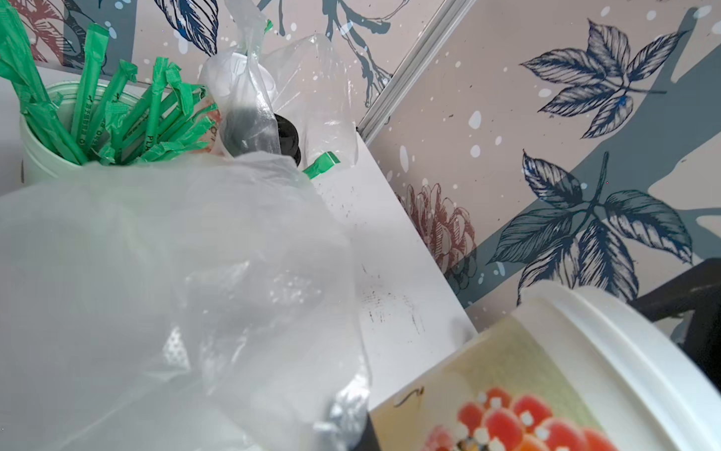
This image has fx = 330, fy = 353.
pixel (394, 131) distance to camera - 0.90 m
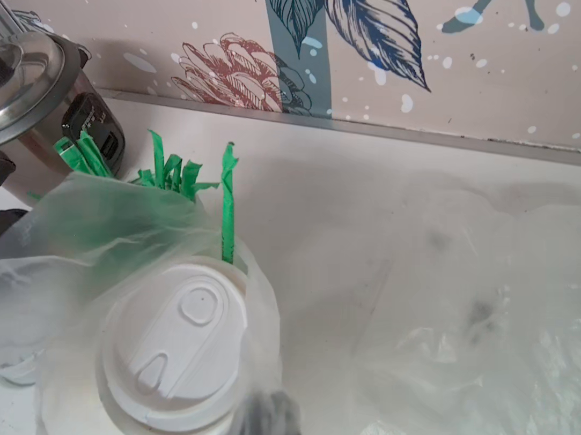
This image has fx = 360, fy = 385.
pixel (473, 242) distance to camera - 0.44 m
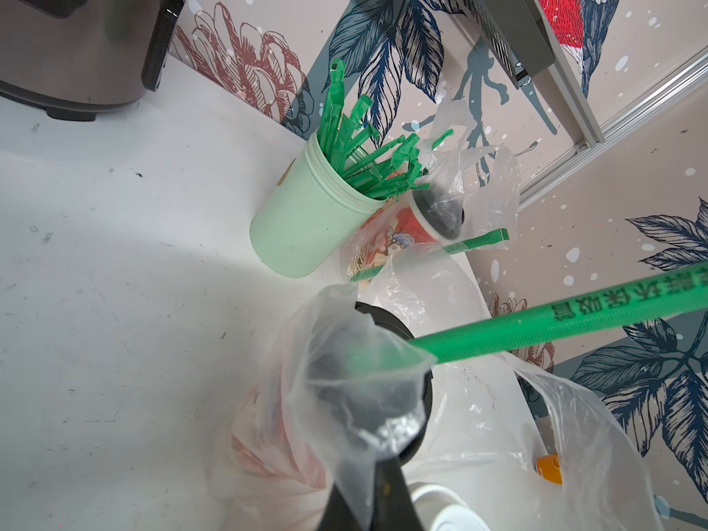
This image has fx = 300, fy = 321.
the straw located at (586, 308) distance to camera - 0.09 m
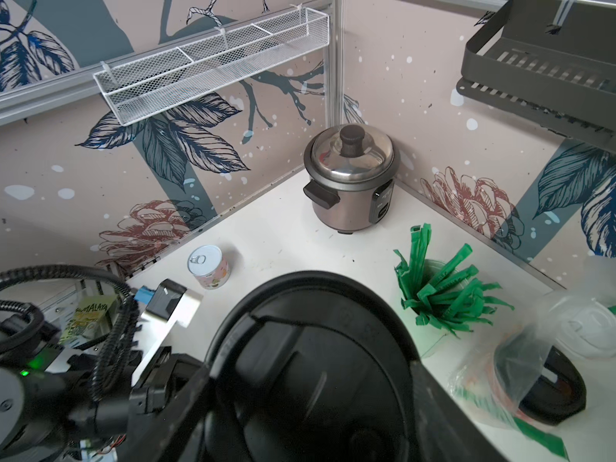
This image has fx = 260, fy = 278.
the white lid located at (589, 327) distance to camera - 0.31 m
